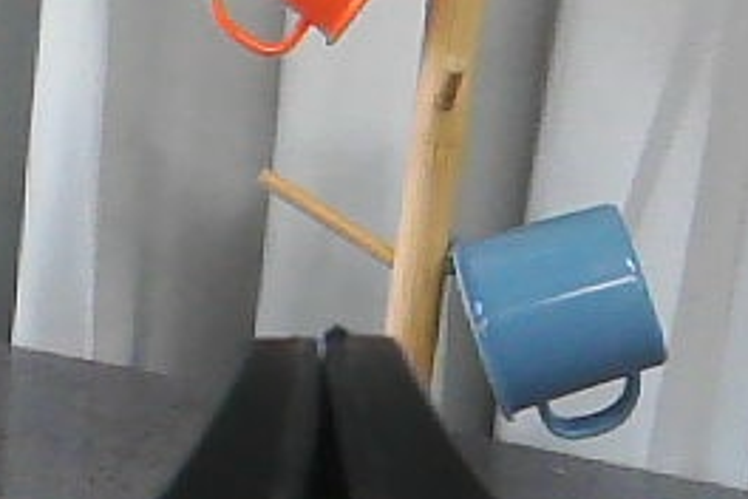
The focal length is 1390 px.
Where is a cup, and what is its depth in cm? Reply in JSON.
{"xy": [556, 296], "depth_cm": 53.0}
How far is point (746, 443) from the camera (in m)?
0.694
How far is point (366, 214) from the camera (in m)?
0.719
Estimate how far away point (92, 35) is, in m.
0.719
